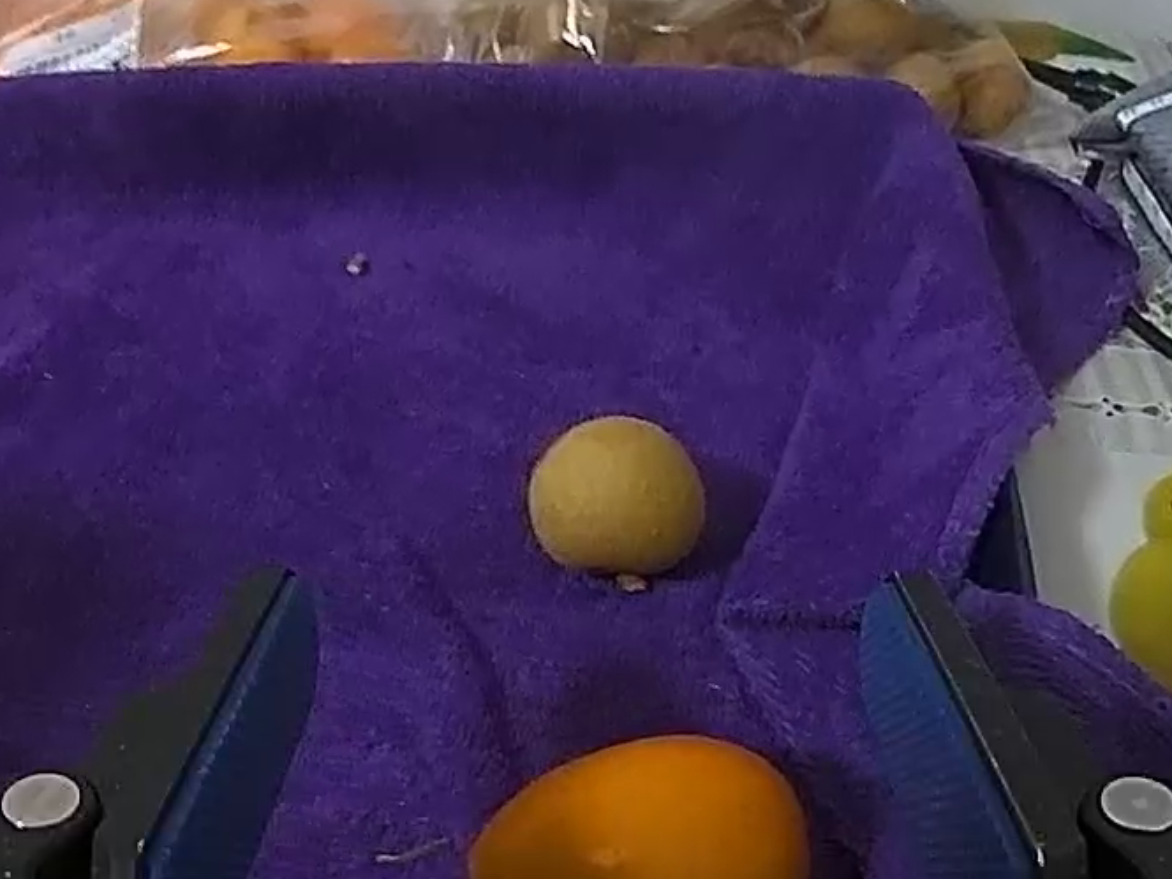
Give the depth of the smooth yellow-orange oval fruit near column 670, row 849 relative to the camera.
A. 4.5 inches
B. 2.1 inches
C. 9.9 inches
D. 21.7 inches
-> A
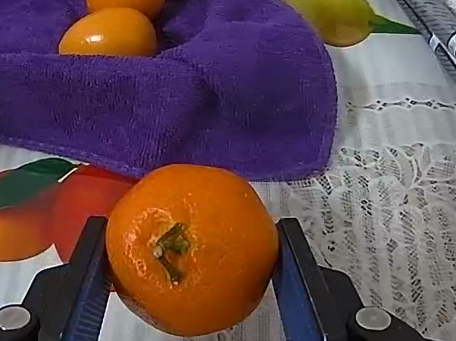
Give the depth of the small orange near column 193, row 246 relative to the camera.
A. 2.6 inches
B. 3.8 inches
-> B
